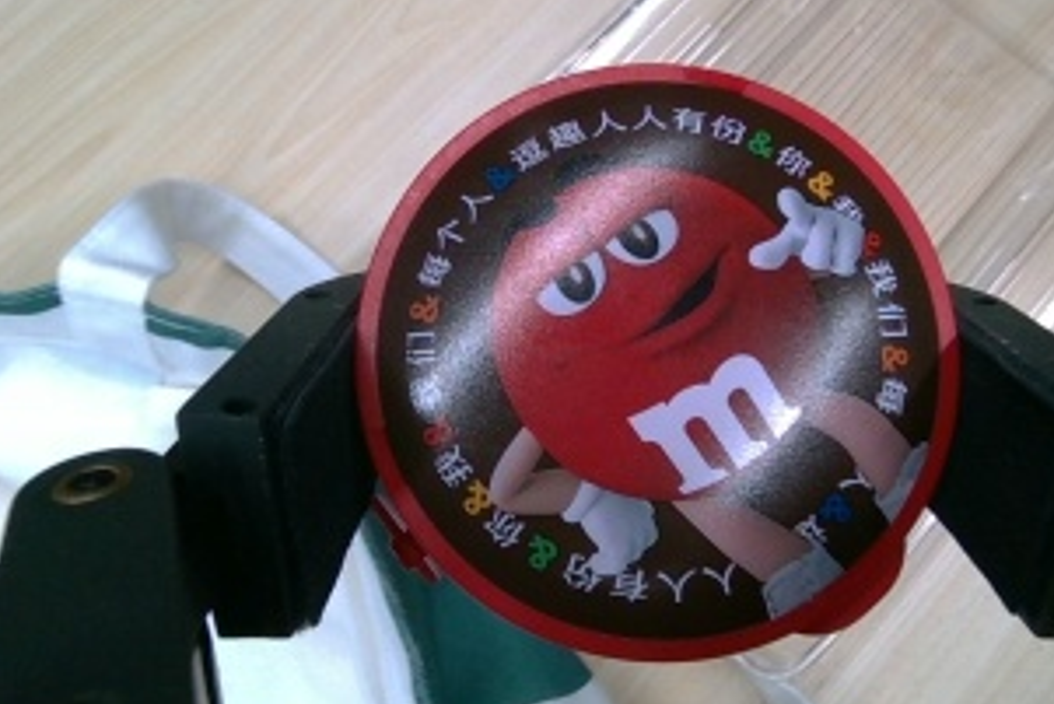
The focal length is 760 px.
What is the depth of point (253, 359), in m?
0.079
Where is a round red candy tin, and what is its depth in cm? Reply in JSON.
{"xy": [656, 387], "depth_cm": 8.4}
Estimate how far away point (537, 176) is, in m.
0.087
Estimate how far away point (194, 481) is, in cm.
7.1
